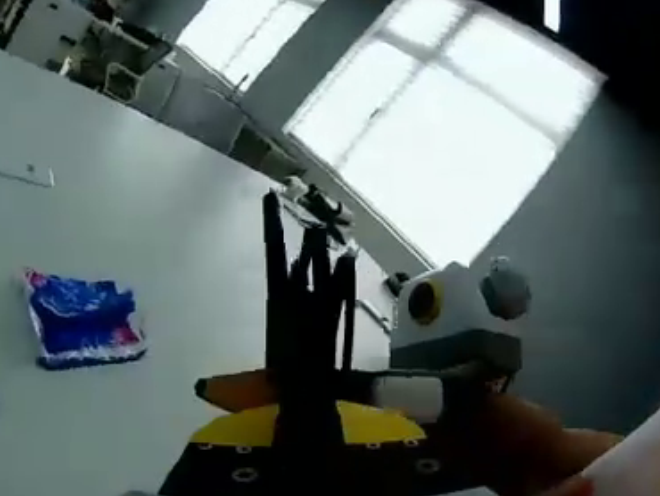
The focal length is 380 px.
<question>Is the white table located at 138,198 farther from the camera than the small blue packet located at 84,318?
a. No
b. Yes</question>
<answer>b</answer>
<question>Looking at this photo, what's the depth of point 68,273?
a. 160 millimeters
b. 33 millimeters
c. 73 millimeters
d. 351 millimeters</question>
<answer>d</answer>
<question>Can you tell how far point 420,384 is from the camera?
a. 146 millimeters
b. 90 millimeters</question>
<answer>a</answer>
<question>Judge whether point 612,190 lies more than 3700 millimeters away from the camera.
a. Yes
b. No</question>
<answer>b</answer>
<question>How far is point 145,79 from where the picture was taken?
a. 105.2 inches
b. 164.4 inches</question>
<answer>a</answer>
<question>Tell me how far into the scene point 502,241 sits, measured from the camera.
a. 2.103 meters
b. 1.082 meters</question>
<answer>a</answer>
